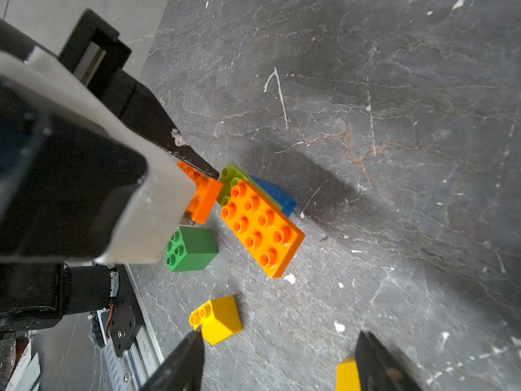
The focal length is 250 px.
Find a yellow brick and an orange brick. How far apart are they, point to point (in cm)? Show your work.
Yellow brick: pixel (216, 315), depth ≈ 22.2 cm
Orange brick: pixel (270, 236), depth ≈ 15.7 cm
Offset in the image plane ≈ 9.0 cm
Depth offset = 22.2 - 15.7 = 6.5 cm
Total distance = sqrt(offset in the image plane^2 + depth offset^2) = sqrt(9.0^2 + 6.5^2) = 11.1 cm
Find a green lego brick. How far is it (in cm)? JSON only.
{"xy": [191, 249], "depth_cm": 24.8}
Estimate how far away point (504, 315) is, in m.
0.13
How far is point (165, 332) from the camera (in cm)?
30.8
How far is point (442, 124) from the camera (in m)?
0.16
